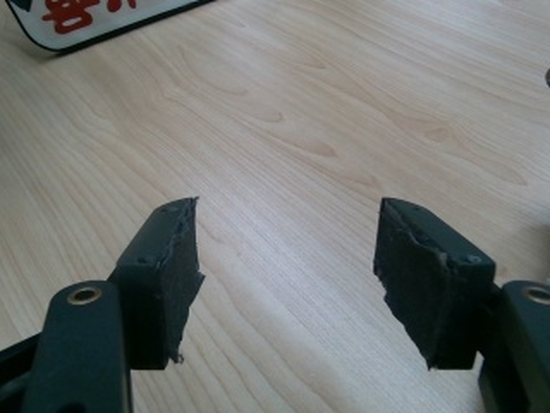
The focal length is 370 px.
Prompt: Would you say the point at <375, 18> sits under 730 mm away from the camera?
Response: Yes

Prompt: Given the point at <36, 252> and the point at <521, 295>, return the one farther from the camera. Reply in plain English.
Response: The point at <36, 252> is deeper.

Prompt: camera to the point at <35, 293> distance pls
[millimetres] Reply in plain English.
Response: The point at <35, 293> sits about 211 mm away.

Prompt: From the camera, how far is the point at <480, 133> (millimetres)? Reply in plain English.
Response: I'd say 247 mm.

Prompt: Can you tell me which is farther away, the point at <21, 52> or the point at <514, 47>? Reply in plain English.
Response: Probably the point at <21, 52>.

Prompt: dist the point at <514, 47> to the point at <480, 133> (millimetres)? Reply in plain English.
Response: Close to 99 mm.

